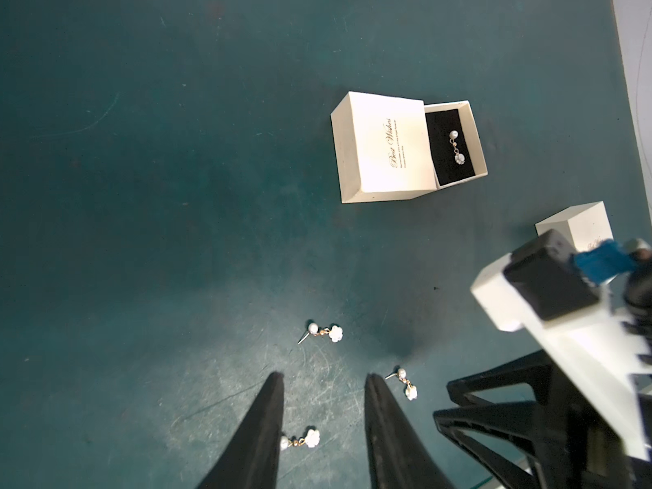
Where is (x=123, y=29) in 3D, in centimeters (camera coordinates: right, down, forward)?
(-14.0, -13.9, 18.5)

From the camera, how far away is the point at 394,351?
251 mm

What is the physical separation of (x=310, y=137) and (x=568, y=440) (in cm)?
24.8

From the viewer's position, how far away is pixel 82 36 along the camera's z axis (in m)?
0.175

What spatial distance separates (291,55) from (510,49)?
31.7cm

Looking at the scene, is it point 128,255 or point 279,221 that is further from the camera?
point 279,221

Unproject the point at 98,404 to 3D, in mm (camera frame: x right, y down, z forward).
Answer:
(-136, 90, 167)

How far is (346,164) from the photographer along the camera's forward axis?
0.753ft

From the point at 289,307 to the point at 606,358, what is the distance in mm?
181

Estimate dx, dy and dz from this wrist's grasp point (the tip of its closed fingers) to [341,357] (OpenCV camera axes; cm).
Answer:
(1.3, 4.0, 13.3)

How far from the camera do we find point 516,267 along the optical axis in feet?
0.446

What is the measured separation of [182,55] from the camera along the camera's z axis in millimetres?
198

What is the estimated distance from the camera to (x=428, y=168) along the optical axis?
0.778ft

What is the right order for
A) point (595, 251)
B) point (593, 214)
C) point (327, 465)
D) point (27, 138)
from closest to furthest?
point (595, 251)
point (27, 138)
point (327, 465)
point (593, 214)

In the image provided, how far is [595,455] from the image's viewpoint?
14.4 centimetres

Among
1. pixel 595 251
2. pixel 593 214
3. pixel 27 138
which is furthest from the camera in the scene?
pixel 593 214

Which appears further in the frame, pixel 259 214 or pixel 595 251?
pixel 259 214

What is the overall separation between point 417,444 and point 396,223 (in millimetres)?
212

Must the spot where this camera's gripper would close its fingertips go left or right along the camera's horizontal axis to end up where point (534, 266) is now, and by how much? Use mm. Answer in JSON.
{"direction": "right", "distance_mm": 99}

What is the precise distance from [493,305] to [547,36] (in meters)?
0.473

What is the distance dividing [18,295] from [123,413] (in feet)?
0.286

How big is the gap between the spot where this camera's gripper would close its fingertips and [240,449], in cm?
3.7

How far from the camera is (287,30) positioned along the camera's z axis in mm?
234

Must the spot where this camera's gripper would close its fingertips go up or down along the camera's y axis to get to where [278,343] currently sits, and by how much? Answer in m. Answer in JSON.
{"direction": "down", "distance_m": 0.022}

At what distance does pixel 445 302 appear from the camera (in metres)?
0.279

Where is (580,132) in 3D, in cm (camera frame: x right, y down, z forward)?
(38.8, -16.0, 41.3)
